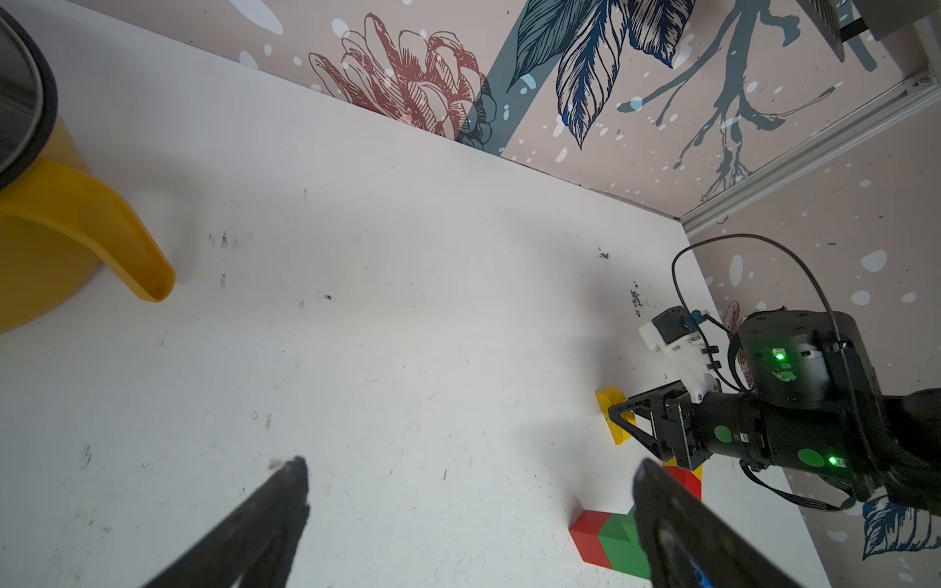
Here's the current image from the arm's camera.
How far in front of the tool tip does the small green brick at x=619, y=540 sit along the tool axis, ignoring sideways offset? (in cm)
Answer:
10.6cm
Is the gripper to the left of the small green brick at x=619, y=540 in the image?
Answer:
Yes
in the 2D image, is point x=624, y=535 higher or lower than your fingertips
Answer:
Lower
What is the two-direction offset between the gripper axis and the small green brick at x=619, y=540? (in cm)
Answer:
Right by 13.6cm, then down by 23.6cm
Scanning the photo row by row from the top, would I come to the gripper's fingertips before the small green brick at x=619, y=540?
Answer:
Yes
